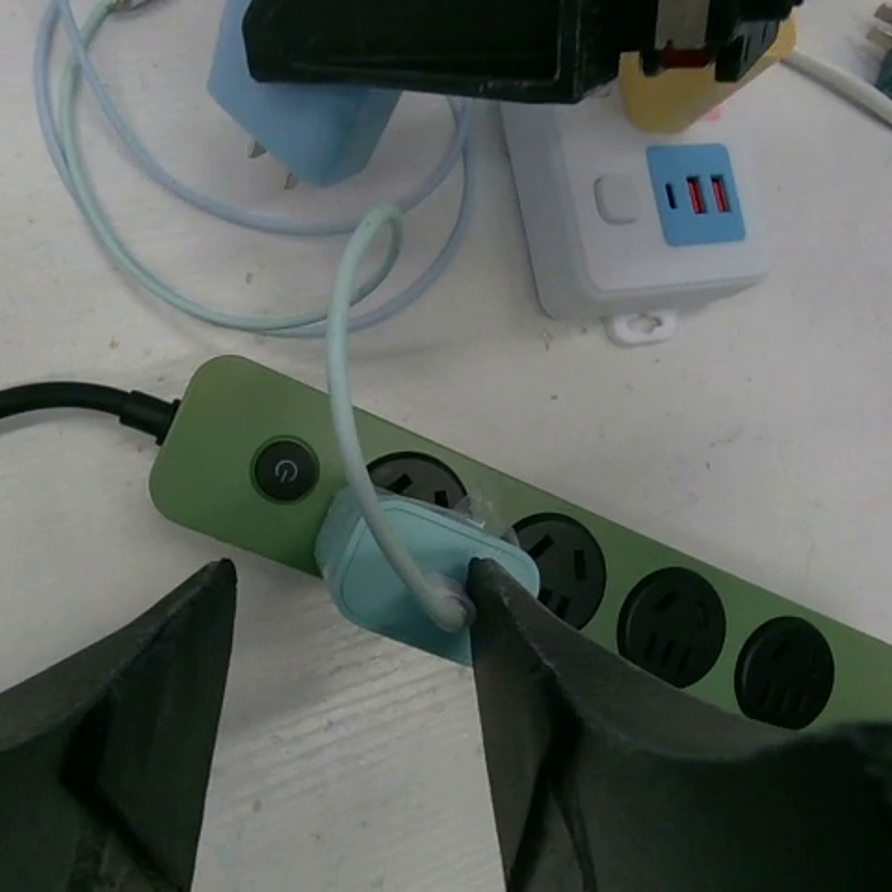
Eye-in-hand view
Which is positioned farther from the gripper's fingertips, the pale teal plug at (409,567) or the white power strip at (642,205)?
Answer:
white power strip
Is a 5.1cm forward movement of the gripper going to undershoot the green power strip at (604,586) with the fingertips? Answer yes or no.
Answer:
no
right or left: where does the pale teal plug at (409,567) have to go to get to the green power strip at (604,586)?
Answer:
right
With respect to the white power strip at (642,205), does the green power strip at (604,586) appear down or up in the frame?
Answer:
down
